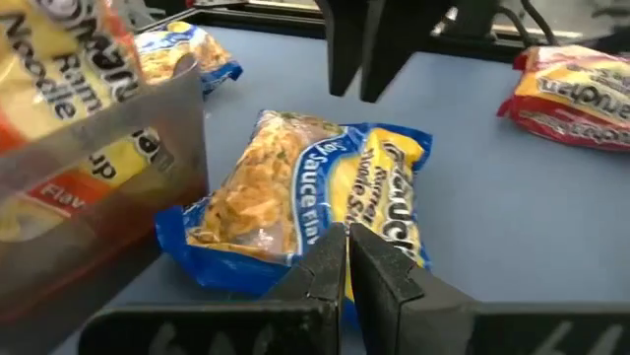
Pixel (26, 332) to the red packet located at (577, 94), how far (mm)? Leave out the unit.
=> 351
Distance of the red packet located at (577, 94) from the lens (mm)? Leave out the unit.
=> 235
Could you estimate how far the blue-and-yellow soy sauce packet located at (306, 197) is from the camera (mm)? Leave out the unit.
=> 144
Which object, pixel (180, 233) or pixel (592, 121), has more distance to the camera?
=> pixel (592, 121)
